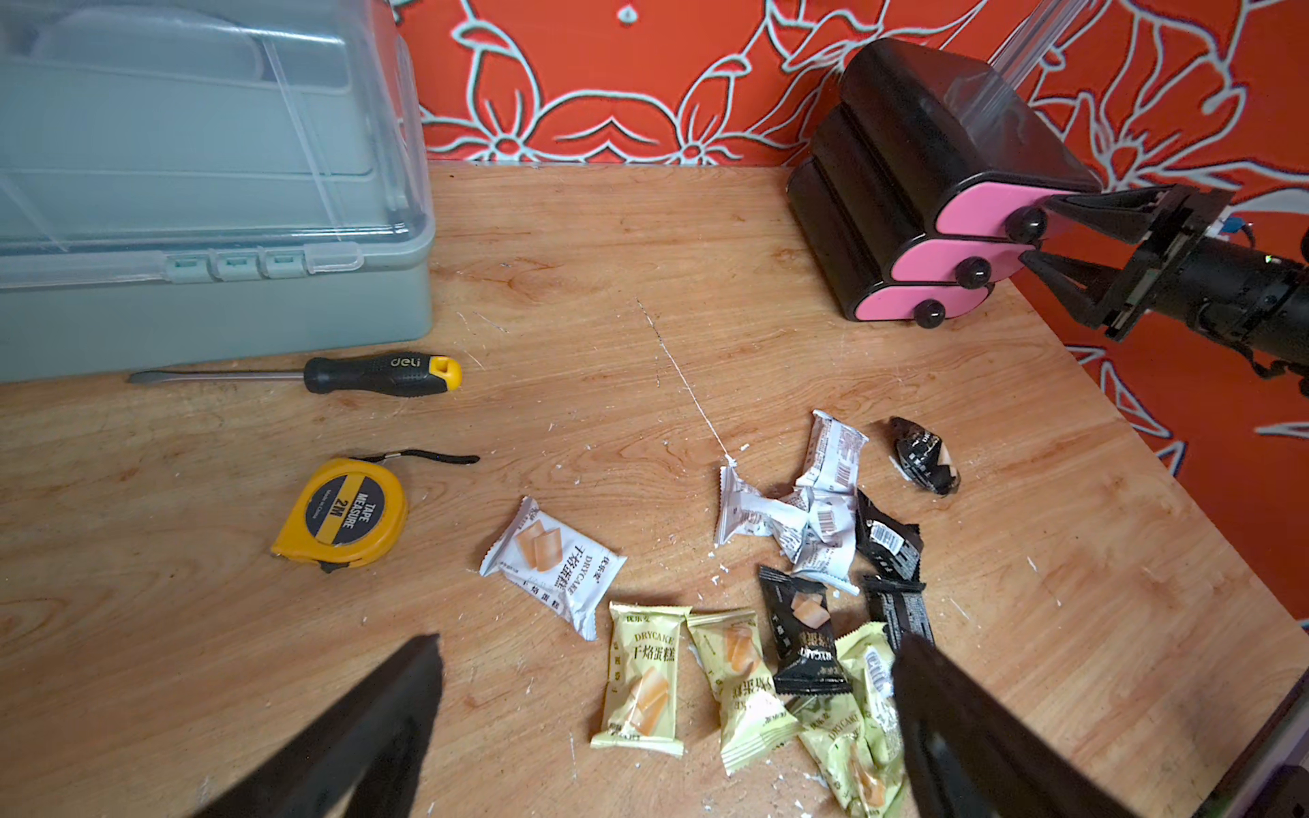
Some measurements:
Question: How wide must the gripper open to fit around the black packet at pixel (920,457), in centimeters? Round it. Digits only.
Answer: 5

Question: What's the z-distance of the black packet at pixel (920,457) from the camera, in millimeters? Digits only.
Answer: 422

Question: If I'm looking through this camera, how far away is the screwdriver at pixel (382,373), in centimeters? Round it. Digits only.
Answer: 32

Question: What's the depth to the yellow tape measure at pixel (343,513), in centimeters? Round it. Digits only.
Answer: 28

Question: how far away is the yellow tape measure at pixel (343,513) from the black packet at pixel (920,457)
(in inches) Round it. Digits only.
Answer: 18

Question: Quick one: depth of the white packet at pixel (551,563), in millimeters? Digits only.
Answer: 296

